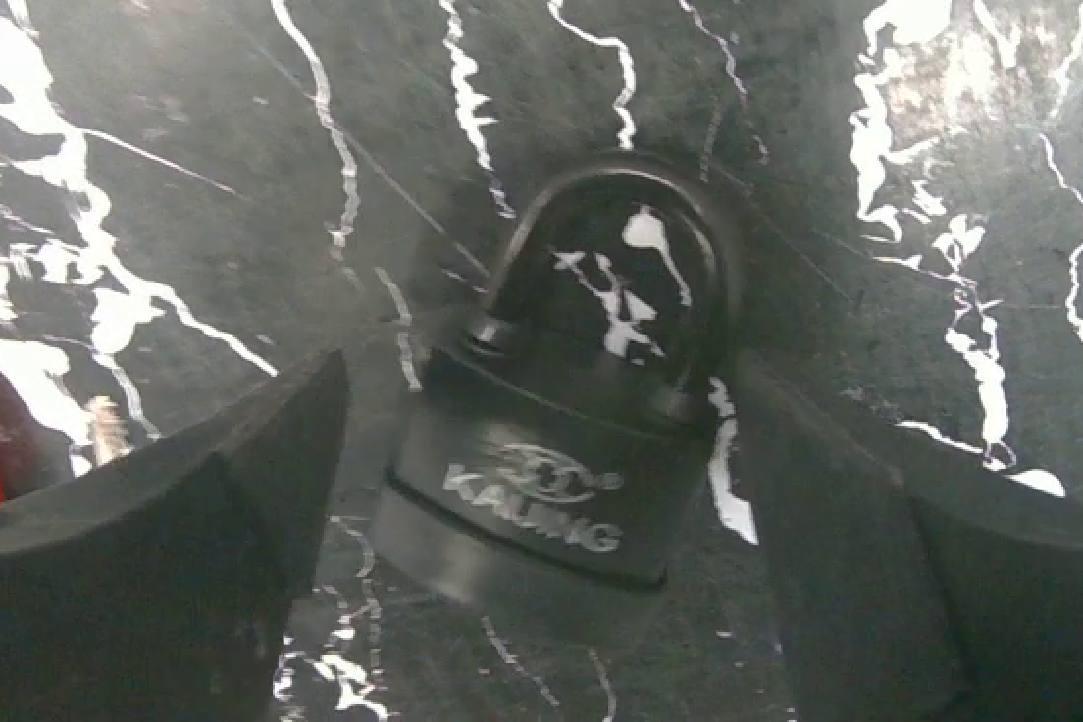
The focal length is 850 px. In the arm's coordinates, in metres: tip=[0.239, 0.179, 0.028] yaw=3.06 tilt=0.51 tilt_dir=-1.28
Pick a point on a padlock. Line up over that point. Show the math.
Padlock: pixel (548, 471)
Where the gripper would land: (542, 368)
Error right in the image ≈ 0.003 m
Error up in the image ≈ -0.014 m
Image right, in the arm's axes = (cos(yaw), sin(yaw)) = (cos(3.06), sin(3.06)) = (-0.997, 0.082)
Image up, in the arm's axes = (-sin(yaw), cos(yaw)) = (-0.082, -0.997)
Move = error right × image right + error up × image up = 0.003 × (-0.997, 0.082) + (-0.014) × (-0.082, -0.997) = (-0.002, 0.014) m
Goal = tip + move = (0.239, 0.179) + (-0.002, 0.014) = (0.237, 0.193) m
Length of the move = √((-0.002)² + 0.014²) = 0.014 m
Lined up before the move (within 0.02 m)? 0.014 < 0.02, so yes
